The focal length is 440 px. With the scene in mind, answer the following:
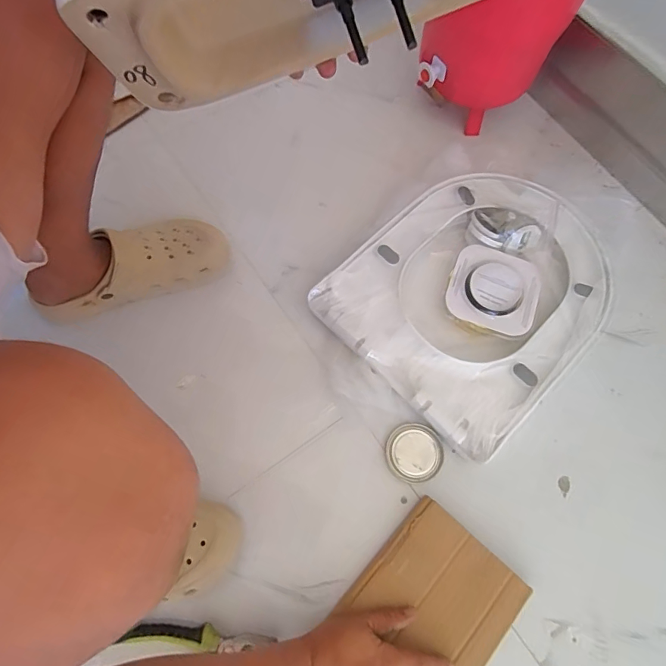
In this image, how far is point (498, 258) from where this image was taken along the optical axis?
2.203 feet

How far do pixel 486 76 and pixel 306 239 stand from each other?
0.38 m

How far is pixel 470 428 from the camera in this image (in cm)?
58.9

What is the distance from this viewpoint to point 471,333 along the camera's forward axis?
2.095 ft

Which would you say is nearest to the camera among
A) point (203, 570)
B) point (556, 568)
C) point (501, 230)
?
point (203, 570)

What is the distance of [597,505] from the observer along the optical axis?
1.937 ft

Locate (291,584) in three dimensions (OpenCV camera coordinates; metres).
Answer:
(-0.052, 0.308, 0.545)

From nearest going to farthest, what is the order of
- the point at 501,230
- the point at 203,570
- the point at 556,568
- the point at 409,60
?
the point at 203,570 → the point at 556,568 → the point at 501,230 → the point at 409,60

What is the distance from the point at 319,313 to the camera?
2.123ft

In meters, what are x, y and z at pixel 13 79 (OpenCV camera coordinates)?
(-0.233, -0.185, 0.325)

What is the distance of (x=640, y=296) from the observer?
69.1cm

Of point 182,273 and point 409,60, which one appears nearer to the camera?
point 182,273

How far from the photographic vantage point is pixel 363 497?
59.1cm

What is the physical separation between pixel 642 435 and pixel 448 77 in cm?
63.1

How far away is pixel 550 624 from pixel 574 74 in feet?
2.84

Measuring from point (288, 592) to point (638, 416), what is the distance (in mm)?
534

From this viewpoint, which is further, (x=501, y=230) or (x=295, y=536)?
(x=501, y=230)

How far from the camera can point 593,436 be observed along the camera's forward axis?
2.032 feet

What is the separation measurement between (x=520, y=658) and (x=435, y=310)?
0.45 m

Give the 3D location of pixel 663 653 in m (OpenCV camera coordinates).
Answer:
(0.394, 0.382, 0.530)

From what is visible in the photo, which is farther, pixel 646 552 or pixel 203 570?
pixel 646 552

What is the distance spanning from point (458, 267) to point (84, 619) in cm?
61.7

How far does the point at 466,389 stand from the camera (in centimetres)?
60.0
